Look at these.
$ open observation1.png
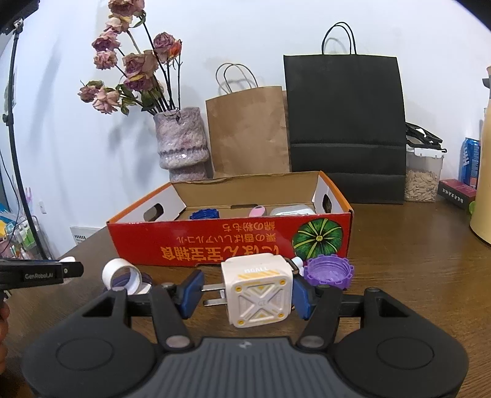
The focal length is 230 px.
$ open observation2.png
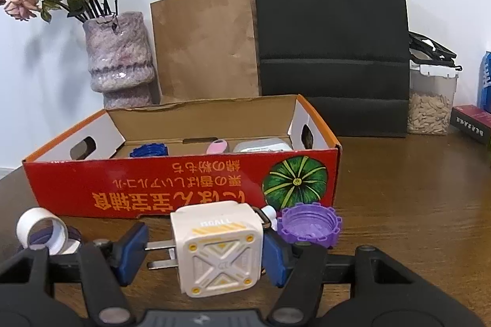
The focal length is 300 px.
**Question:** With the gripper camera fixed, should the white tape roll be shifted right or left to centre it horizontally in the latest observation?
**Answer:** right

